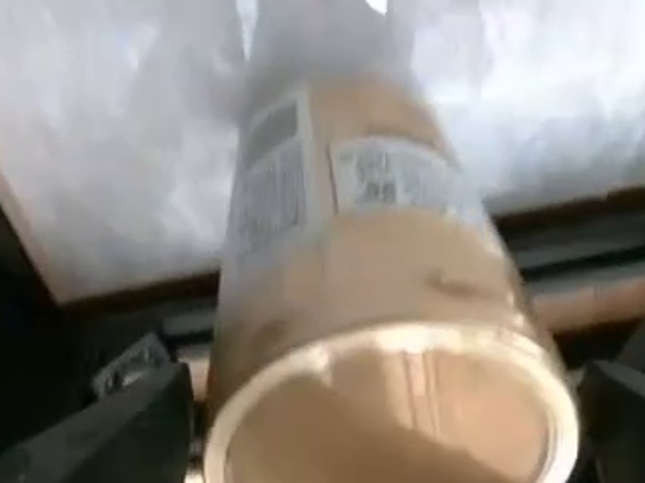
How far back from the lens is the tan round jar at (372, 338), in cm?
8.7 cm

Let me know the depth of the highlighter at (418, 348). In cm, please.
I don't see a highlighter.

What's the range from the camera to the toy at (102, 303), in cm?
I'd need a view that shows the toy, and this one doesn't.

